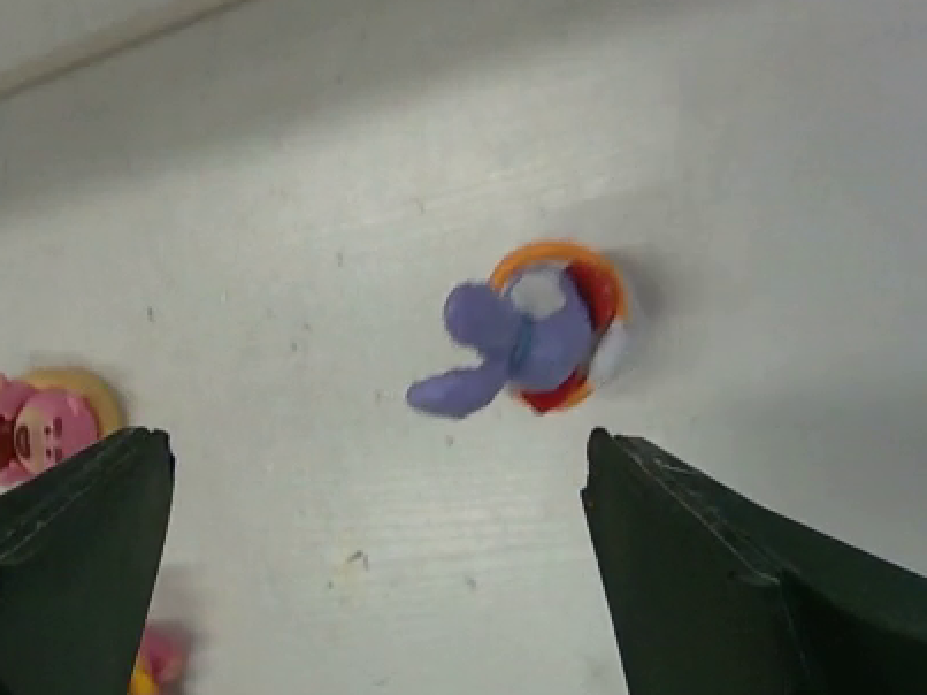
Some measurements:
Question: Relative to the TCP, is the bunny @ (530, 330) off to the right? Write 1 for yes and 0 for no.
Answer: 1

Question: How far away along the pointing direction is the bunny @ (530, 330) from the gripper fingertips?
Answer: 66 mm

